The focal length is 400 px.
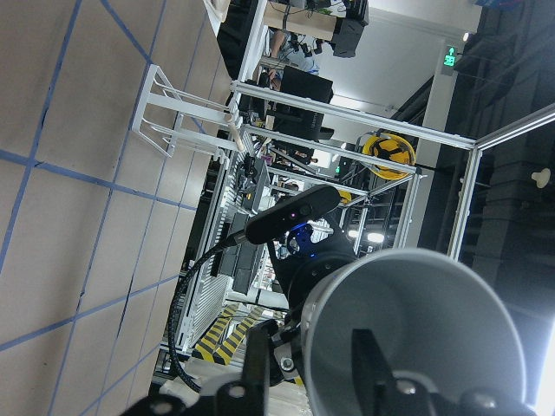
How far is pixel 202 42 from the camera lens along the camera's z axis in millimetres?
1014

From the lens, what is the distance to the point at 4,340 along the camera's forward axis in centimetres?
51.9

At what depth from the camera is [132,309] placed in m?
1.001

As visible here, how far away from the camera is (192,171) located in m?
1.239

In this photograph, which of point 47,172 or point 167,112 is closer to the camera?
point 47,172

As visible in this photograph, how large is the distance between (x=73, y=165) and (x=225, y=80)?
893 mm

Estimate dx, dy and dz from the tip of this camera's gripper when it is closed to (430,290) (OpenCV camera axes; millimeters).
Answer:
(58, -20, 27)

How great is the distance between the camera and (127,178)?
771mm

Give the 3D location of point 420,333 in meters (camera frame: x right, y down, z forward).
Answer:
(0.070, 0.062, 0.202)

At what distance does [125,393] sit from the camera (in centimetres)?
111.4

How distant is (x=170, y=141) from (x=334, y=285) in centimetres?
84.6

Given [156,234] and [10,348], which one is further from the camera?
[156,234]

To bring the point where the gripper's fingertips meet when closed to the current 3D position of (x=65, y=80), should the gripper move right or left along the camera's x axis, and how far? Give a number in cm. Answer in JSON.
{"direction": "left", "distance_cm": 28.4}

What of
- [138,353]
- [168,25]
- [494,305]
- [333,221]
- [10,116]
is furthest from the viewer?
[138,353]

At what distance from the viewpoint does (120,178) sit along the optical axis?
2.446ft

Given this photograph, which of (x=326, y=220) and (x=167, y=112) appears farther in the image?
(x=167, y=112)

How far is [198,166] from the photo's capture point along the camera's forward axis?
1285mm

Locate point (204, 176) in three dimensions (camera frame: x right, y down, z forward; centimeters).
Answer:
(-26.2, -11.5, 139.2)

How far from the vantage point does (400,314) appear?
0.213 m

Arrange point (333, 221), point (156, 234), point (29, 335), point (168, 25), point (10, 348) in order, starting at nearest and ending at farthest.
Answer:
point (333, 221), point (10, 348), point (29, 335), point (168, 25), point (156, 234)

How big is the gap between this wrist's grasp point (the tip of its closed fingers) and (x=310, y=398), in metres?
0.021

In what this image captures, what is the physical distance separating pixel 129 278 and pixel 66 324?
0.249m

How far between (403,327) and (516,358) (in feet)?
0.200

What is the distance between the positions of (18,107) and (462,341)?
18.98 inches

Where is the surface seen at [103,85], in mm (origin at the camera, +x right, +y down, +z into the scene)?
(-263, -186, 600)

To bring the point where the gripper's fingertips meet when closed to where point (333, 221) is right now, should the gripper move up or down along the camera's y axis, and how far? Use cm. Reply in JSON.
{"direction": "up", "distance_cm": 4.7}

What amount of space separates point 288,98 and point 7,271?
3.900 ft
